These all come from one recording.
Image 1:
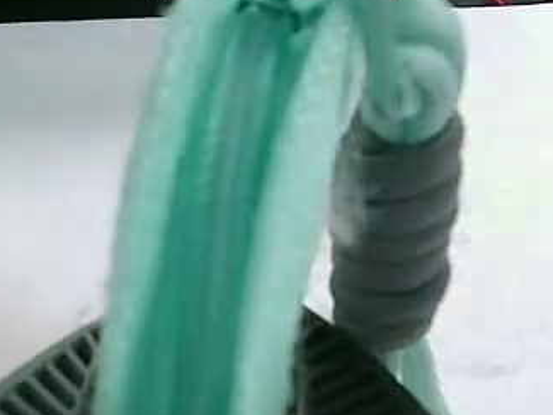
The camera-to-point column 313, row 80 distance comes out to 10.2 cm.
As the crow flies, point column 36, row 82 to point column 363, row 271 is 30.6 cm.
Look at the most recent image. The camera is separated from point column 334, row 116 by 10.3 cm.
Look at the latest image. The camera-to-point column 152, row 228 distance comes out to 9.9 cm.
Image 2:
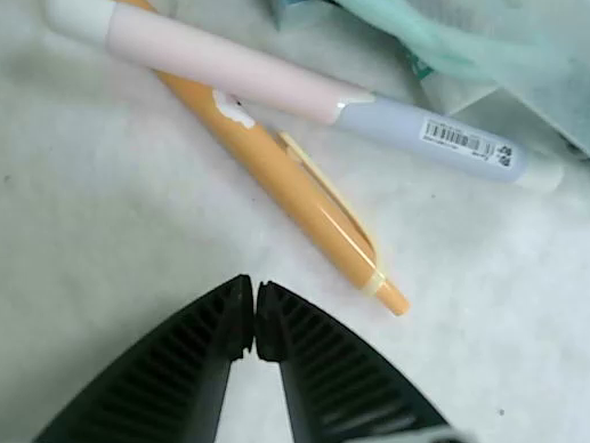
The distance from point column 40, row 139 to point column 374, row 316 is 9.8 cm.
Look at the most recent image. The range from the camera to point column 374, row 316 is 13.9 cm.
